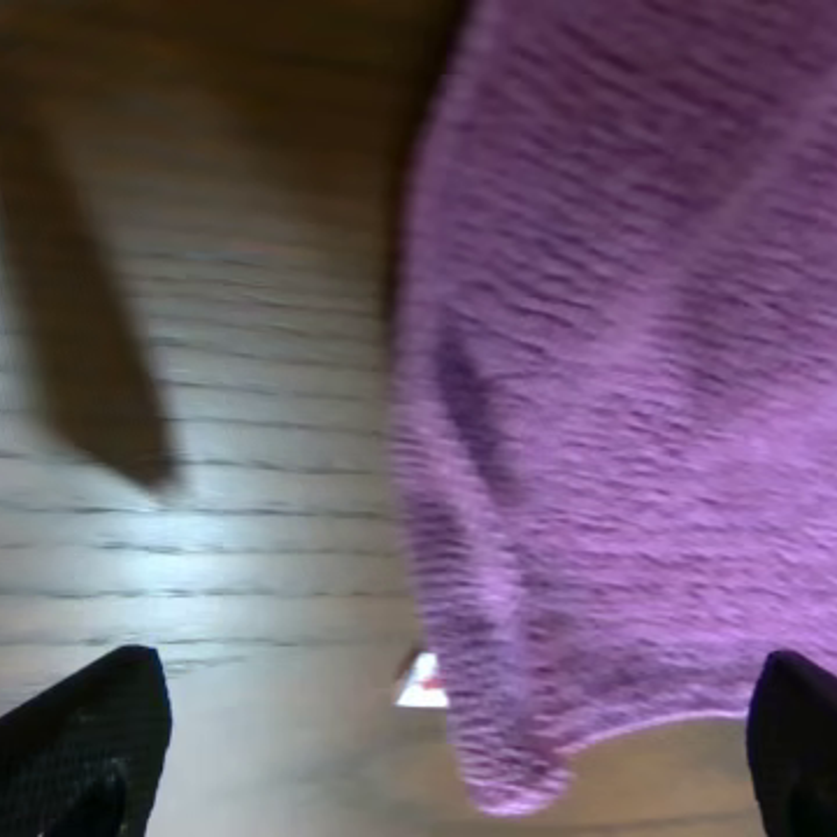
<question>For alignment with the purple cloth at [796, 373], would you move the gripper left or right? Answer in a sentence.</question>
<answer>To center on the purple cloth at [796, 373], the arm must translate right.</answer>
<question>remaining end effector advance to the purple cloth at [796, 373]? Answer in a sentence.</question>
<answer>Depth-wise, along the approach, the purple cloth at [796, 373] lies in front of the fingers by 46 mm.</answer>
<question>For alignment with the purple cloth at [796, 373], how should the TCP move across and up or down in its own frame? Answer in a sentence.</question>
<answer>To center the purple cloth at [796, 373] on the tool axis, the gripper moves 59 mm right and 24 mm up.</answer>
